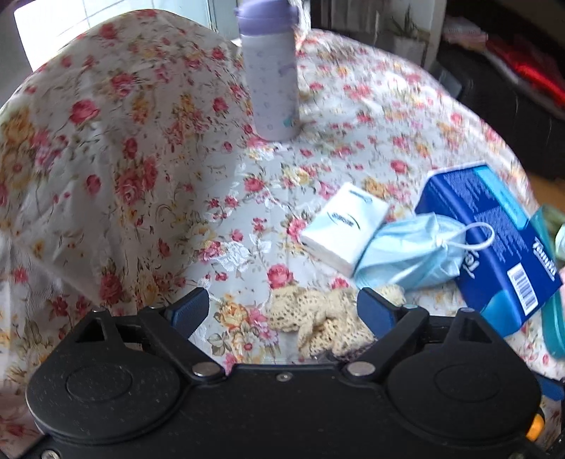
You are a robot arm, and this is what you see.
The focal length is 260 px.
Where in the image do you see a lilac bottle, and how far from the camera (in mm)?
(269, 70), 253 millimetres
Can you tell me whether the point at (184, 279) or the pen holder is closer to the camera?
I can't find the pen holder in this picture.
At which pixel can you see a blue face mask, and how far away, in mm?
(409, 250), 177 millimetres
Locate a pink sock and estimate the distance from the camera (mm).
This image doesn't seem to have a pink sock in it.
